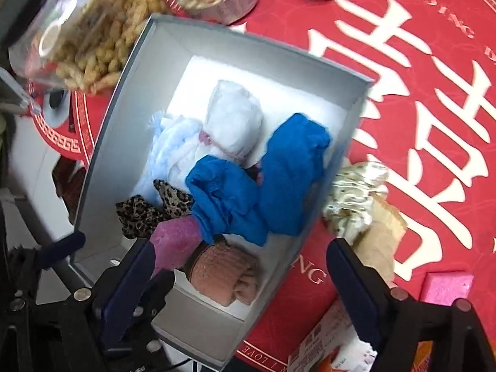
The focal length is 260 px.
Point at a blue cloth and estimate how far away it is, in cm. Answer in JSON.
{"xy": [224, 193], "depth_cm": 19.6}
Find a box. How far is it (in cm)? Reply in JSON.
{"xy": [178, 59], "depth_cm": 26.8}
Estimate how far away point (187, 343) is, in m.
0.21
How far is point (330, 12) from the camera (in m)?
0.24
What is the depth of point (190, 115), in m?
0.29
